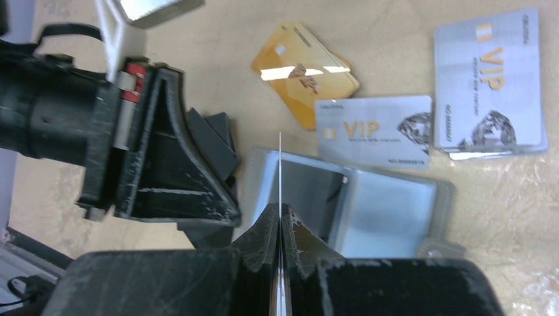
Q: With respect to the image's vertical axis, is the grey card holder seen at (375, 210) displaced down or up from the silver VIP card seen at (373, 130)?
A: down
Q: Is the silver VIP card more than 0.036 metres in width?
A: yep
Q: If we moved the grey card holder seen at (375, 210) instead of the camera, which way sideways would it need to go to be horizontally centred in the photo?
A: left
